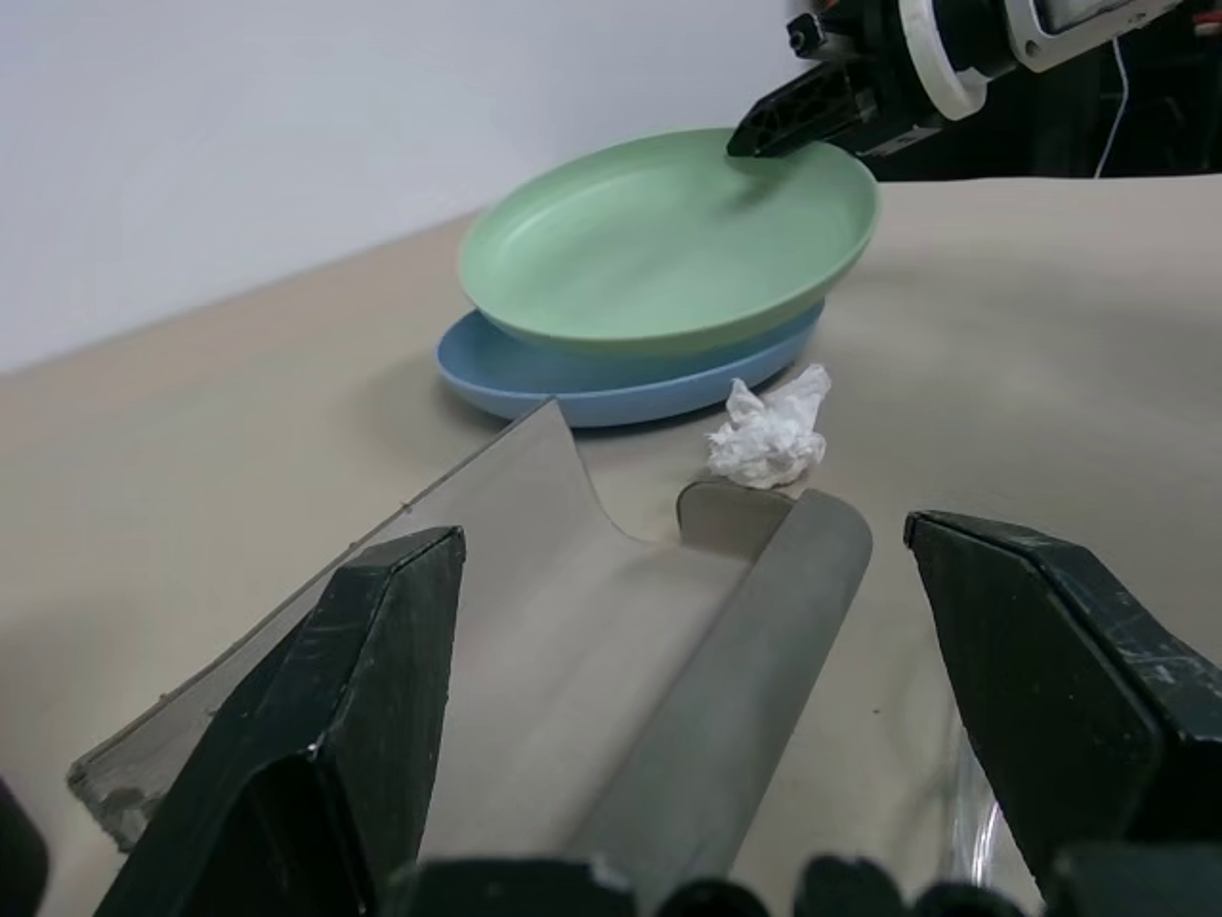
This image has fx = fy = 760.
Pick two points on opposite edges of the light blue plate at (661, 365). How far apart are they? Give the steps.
True size ≈ 15.9 cm
Edges: (440, 372), (791, 362)
Size in the image = √((791 − 440)² + (372 − 362)²) = 351 px
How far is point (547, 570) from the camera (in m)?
0.223
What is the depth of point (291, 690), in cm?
6.4
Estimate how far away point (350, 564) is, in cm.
8.2
